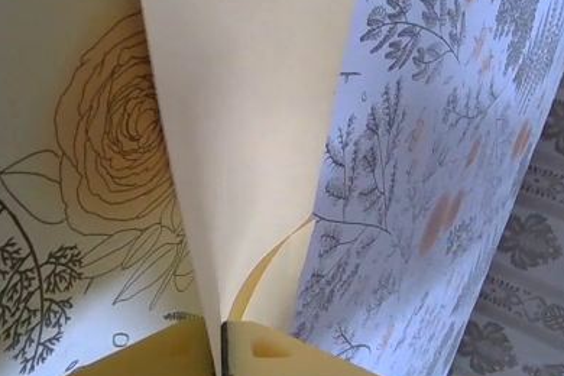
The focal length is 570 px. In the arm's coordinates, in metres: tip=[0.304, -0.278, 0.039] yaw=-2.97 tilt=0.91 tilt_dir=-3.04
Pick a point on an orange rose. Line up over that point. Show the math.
Orange rose: at (114, 178)
Going straight down, the gripper lands at: (118, 287)
Offset right in the image: about 0.002 m
Offset up in the image: about 0.024 m
Image right, in the arm's axes = (cos(yaw), sin(yaw)) = (cos(-2.97), sin(-2.97)) = (-0.985, -0.171)
Image up, in the arm's axes = (-sin(yaw), cos(yaw)) = (0.171, -0.985)
Move = offset right * image right + offset up * image up = 0.002 * (-0.985, -0.171) + 0.024 * (0.171, -0.985) = (0.002, -0.024) m
Goal = tip + move = (0.304, -0.278) + (0.002, -0.024) = (0.306, -0.302) m
Length of the move = sqrt(0.002^2 + (-0.024)^2) = 0.024 m
Lined up before moving (within 0.02 m)? 0.024 >= 0.02, so no
